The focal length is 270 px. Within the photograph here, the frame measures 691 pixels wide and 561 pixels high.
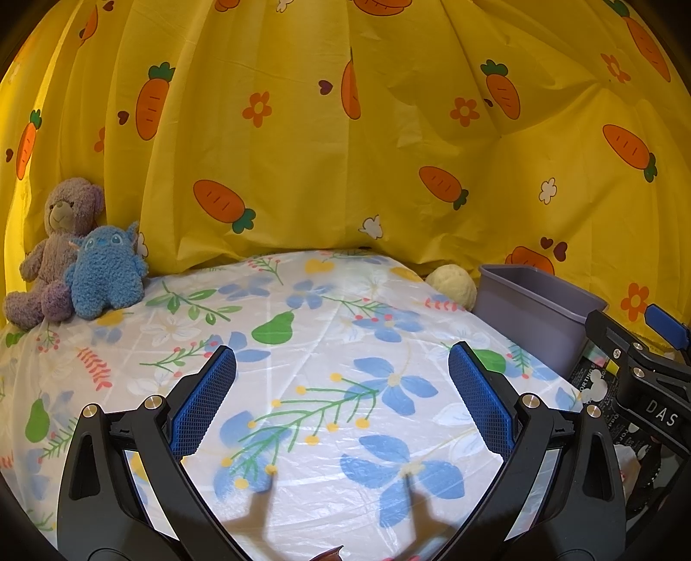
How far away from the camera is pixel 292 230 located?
1.884ft

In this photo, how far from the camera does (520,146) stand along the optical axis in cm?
52.9

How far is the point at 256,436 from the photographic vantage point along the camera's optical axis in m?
0.199

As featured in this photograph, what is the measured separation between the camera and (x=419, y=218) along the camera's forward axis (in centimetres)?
66.5

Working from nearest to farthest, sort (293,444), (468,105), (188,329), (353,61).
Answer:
(293,444), (188,329), (353,61), (468,105)

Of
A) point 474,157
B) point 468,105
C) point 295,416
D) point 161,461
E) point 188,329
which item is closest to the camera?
point 161,461

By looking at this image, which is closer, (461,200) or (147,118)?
(147,118)

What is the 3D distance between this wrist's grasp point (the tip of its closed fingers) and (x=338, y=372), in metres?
0.179

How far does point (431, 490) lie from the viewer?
0.151 metres

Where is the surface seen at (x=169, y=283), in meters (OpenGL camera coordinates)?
(-0.355, -0.017, -0.460)

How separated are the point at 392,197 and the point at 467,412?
505mm

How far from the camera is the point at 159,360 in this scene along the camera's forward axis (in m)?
0.275

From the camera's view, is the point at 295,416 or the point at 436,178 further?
the point at 436,178

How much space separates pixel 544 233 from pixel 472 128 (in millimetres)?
329

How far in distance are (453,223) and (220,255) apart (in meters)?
0.619

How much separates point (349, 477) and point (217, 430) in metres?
0.129

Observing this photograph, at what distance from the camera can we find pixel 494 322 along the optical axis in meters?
0.369

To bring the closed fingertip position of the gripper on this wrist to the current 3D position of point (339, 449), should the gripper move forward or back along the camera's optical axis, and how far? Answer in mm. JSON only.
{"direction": "forward", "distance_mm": 65}

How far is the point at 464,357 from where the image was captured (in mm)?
92

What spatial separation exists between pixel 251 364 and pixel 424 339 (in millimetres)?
233

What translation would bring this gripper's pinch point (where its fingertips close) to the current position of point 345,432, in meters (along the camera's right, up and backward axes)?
(0.003, -0.112, -0.083)

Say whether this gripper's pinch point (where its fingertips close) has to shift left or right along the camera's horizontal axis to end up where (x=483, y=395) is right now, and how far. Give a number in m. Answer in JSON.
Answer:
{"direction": "right", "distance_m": 0.049}

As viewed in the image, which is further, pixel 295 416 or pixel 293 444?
pixel 295 416

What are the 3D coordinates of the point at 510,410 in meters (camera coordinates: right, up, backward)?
(0.051, -0.041, -0.060)

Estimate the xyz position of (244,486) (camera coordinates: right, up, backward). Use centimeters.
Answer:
(-7.8, -16.9, -14.9)

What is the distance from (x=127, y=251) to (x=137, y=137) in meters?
0.246

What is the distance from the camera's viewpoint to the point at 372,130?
0.532 m
